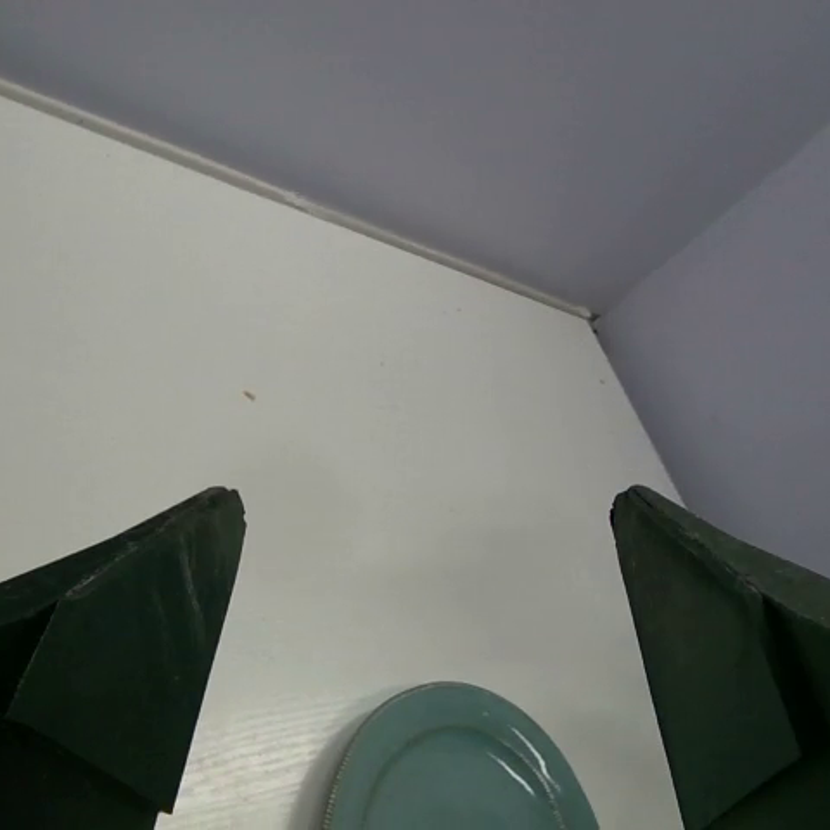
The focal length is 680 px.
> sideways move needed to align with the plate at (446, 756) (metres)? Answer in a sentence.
The arm's lateral step to align the jaws with the plate at (446, 756) is 0.001 m right.
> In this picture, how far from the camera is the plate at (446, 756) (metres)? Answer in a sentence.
Measured from the camera, the plate at (446, 756) is 0.433 m away.
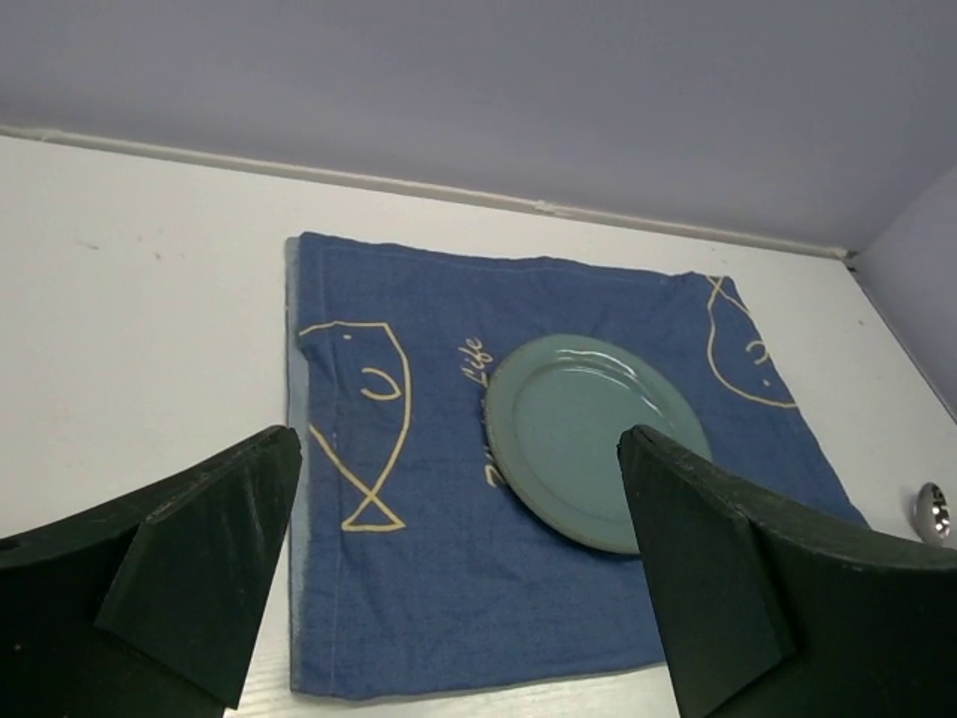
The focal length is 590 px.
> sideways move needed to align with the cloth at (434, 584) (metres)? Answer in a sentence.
The arm's lateral step to align the jaws with the cloth at (434, 584) is 0.028 m left.
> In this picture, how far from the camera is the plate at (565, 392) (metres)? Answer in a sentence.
Measured from the camera, the plate at (565, 392) is 0.547 m away.
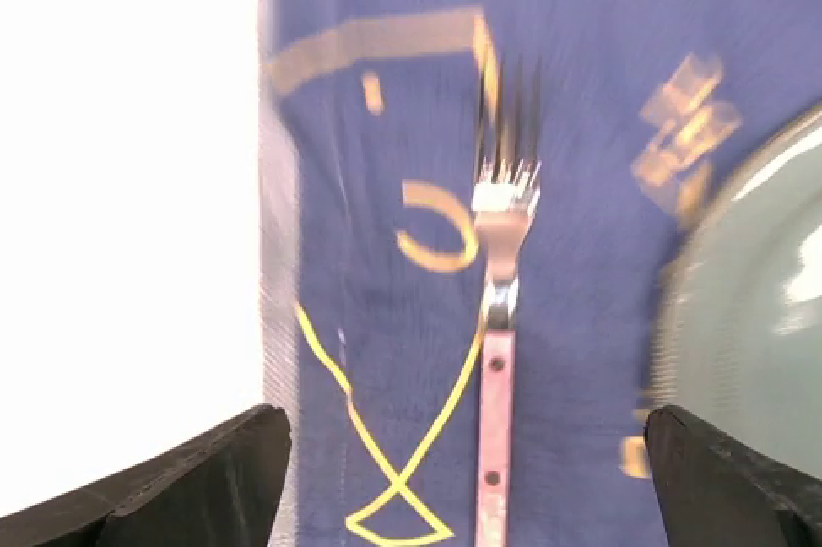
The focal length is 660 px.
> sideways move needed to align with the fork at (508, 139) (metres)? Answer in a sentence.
The arm's lateral step to align the jaws with the fork at (508, 139) is 0.013 m right.
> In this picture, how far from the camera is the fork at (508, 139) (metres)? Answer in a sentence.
Measured from the camera, the fork at (508, 139) is 0.252 m away.
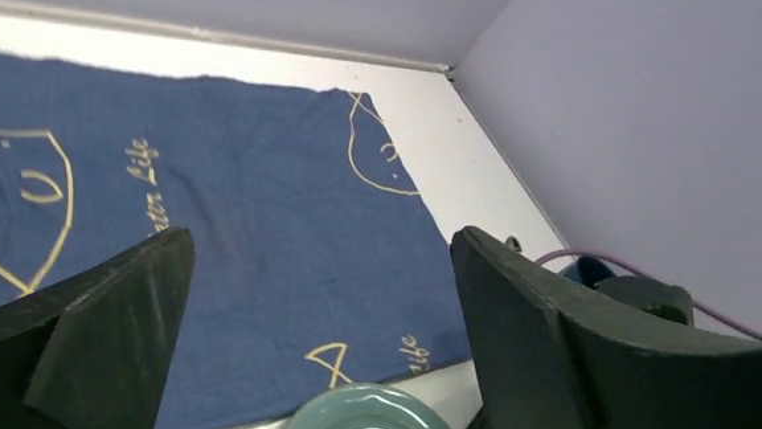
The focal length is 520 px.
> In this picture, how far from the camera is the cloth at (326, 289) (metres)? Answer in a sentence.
Measured from the camera, the cloth at (326, 289) is 0.529 m away.
